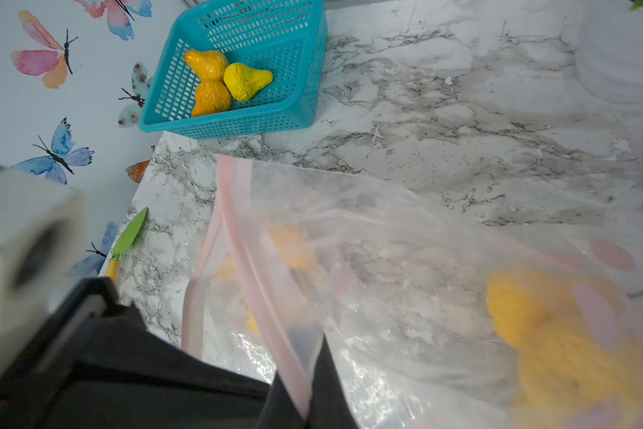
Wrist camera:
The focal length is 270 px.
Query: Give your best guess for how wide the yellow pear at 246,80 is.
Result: 7.1 centimetres.
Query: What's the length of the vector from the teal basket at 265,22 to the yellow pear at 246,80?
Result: 12.2 centimetres.
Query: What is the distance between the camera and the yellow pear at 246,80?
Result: 48.1 centimetres.
